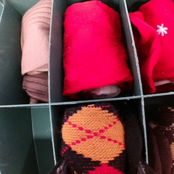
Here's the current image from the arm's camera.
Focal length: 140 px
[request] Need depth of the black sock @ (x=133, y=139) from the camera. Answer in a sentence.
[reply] The distance between the lens and the black sock @ (x=133, y=139) is 8.0cm.
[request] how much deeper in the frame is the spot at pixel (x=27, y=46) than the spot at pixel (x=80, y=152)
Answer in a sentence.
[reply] The spot at pixel (x=27, y=46) sits deeper in the scene than the spot at pixel (x=80, y=152), by 4.3cm.
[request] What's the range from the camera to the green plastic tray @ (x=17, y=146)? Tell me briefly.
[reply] The scene depth at the green plastic tray @ (x=17, y=146) is 12.8cm.
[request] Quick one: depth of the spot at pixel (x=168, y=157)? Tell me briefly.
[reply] The spot at pixel (x=168, y=157) is at a depth of 8.2cm.
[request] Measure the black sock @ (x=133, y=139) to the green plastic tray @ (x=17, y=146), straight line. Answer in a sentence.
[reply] Between the black sock @ (x=133, y=139) and the green plastic tray @ (x=17, y=146), the distance is 11.6cm.
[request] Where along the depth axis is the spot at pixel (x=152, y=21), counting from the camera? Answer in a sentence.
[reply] The distance from the camera to the spot at pixel (x=152, y=21) is 10.8cm.
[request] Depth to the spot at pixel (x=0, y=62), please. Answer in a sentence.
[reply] The z-distance from the camera to the spot at pixel (x=0, y=62) is 11.7cm.
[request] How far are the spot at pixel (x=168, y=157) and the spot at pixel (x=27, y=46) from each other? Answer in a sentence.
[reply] Measured point to point, the spot at pixel (x=168, y=157) and the spot at pixel (x=27, y=46) are 14.8cm apart.
